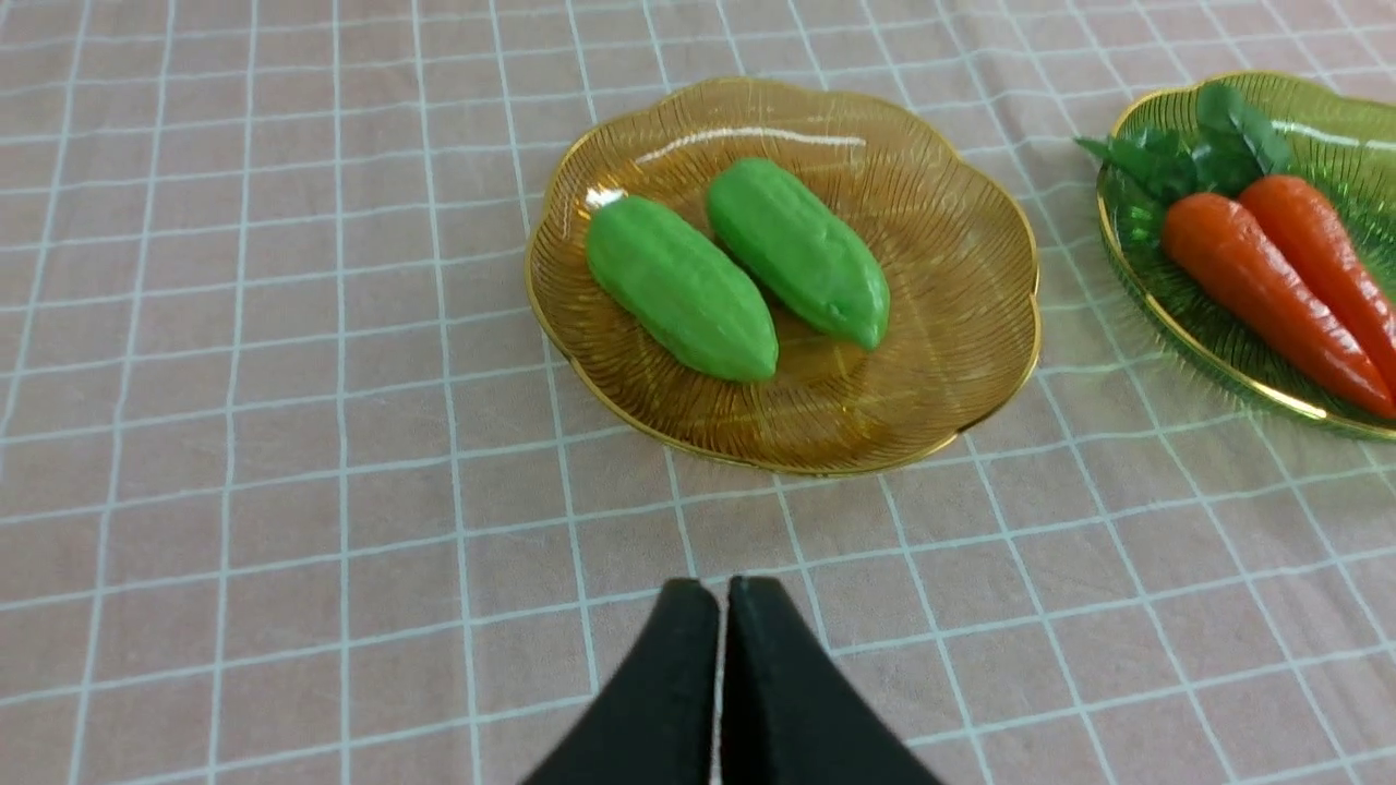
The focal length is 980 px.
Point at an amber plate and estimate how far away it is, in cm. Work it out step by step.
Pixel: (855, 412)
Edges: (532, 238), (1038, 317)
Size in pixels = √((1038 − 532)² + (317 − 238)²) = 512 px
Actual size ≈ 24.4 cm
Distance = focal length × actual size / size in pixels = 980 × 24.4 / 512 = 46.7 cm
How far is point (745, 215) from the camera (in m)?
0.479
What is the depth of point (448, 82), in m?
0.579
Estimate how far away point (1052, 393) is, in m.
0.483
